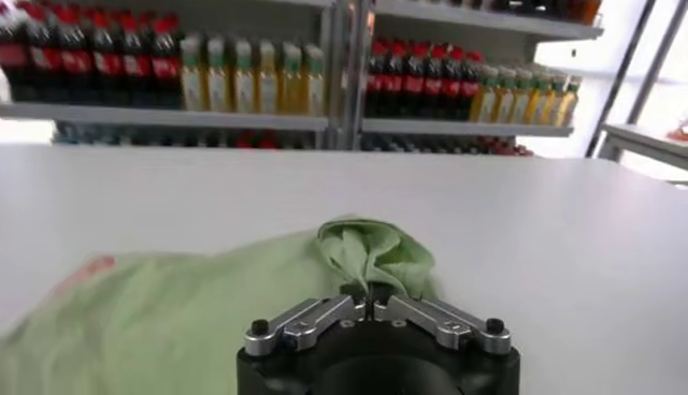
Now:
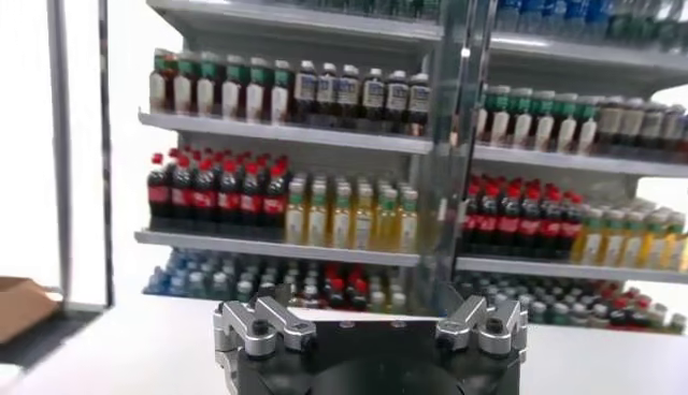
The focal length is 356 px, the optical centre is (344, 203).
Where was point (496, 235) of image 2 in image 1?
[402, 96]
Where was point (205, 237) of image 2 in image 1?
[89, 107]
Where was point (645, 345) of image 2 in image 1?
[503, 164]
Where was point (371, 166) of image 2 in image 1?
[278, 28]
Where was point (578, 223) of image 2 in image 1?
[477, 82]
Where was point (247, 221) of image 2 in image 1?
[136, 87]
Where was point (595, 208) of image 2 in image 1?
[492, 68]
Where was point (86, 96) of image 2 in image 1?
out of view
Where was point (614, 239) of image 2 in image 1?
[506, 97]
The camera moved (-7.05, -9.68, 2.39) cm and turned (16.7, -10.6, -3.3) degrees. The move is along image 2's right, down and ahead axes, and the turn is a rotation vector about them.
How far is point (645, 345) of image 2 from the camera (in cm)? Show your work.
In image 1: (503, 164)
Lens distortion: small
With the camera's turn undone = (503, 164) rotated by (-16.7, 10.6, 3.3) degrees = (593, 283)
Parallax in y = 283 - 345 = -62 px
Pixels from centre = 283 - 203 = 80 px
Depth = (focal length · move down - pixels from centre · move ahead) / parallax = (356 · (-9.68) - 80 · 2.39) / (-62) = (-3446.08 - 191.2) / (-62) = -3637.28 / (-62) = 58.7 cm
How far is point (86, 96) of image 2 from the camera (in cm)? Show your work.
In image 1: out of view, so can't triangulate
Depth ≈ 161.2 cm
